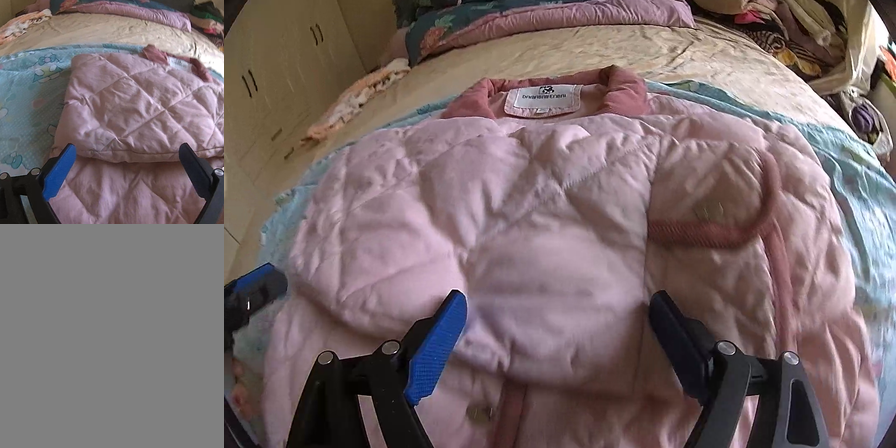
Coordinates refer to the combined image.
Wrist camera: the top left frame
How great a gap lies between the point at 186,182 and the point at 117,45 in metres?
0.381

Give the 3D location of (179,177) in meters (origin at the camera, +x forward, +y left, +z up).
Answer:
(0.137, -0.085, -0.086)

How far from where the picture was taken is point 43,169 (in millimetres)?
73

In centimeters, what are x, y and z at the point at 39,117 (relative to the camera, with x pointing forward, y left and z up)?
(20.1, 12.6, -1.0)

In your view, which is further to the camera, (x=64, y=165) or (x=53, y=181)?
(x=64, y=165)

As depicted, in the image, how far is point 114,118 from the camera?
0.148m

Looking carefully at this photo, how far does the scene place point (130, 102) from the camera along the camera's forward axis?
0.519ft

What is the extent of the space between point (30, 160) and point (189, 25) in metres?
1.298

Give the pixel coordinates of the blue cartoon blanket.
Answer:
(11,93)

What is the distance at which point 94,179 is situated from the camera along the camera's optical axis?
131mm

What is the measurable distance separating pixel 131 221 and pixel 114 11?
3.491ft

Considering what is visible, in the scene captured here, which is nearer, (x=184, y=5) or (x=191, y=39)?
(x=191, y=39)

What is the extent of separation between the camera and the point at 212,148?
0.128 metres

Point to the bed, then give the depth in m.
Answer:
(105, 30), 0.507 m

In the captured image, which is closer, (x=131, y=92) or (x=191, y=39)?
(x=131, y=92)

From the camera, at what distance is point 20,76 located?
25.2 cm

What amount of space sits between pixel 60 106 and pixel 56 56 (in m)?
0.169

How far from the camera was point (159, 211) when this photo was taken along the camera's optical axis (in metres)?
0.109

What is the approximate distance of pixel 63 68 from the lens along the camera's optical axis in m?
0.279
